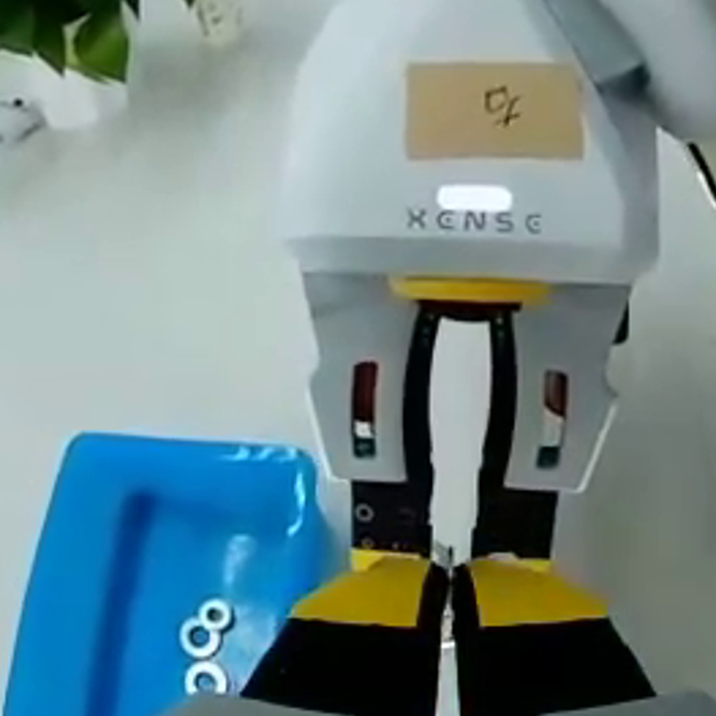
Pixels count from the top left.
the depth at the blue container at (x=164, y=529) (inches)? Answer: 9.5 inches
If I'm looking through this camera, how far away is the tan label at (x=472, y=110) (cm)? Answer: 7.9 centimetres
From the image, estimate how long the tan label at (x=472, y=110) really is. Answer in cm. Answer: 2.5 centimetres
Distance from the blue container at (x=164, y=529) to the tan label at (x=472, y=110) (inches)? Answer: 10.0 inches
